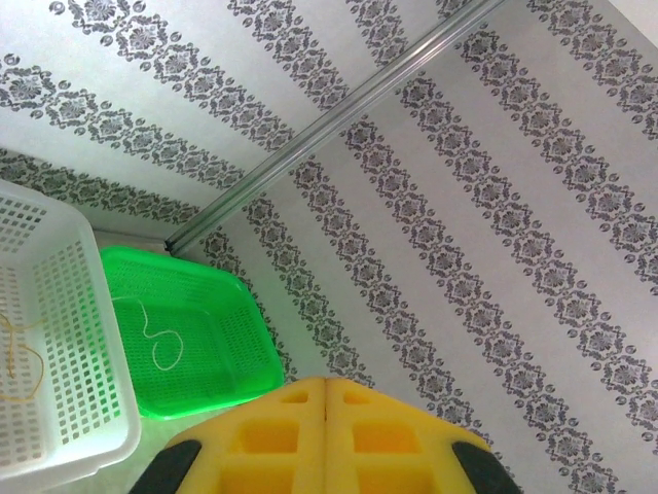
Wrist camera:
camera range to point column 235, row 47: 56.6cm
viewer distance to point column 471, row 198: 72.8cm
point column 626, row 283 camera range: 63.1cm
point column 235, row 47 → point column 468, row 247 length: 50.1cm
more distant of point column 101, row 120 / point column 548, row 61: point column 548, row 61
